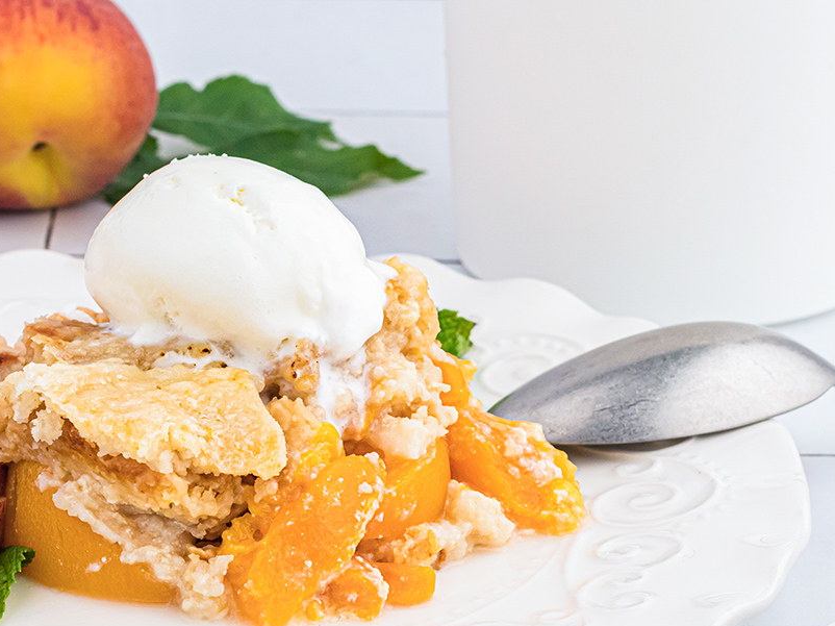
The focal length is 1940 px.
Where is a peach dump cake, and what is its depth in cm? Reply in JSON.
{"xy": [236, 417], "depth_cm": 36.2}
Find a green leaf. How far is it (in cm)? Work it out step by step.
Location: (258, 138)
Edges: (153, 123), (421, 173)
Span in the image = √((421 - 153)² + (173 - 123)²) = 273 px
Real span ≈ 8.7 cm
Distance from the camera = focal length × real span / span in the image = 1940 × 8.7 / 273 = 61.8 cm
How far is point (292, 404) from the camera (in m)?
0.373
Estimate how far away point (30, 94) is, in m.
0.556
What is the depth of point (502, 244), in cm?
52.4
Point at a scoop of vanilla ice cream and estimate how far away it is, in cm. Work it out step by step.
Location: (234, 261)
Edges: (92, 236), (381, 289)
Span in the image = √((381 - 92)² + (289 - 236)²) = 294 px
Real span ≈ 5.8 cm
Distance from the camera = focal length × real span / span in the image = 1940 × 5.8 / 294 = 38.3 cm
